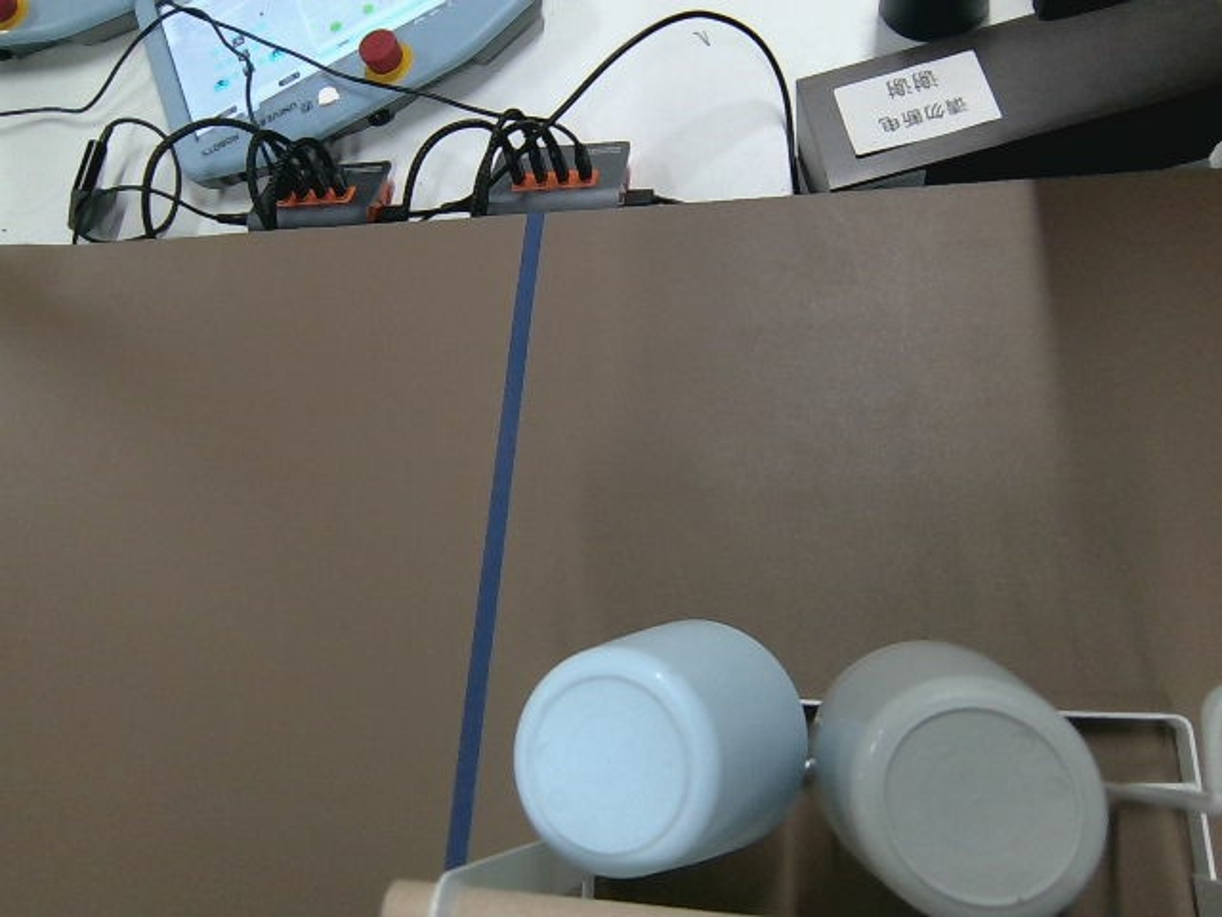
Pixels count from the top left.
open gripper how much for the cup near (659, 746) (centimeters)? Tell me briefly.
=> 6 centimetres, roughly.
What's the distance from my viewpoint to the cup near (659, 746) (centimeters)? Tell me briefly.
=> Roughly 22 centimetres.
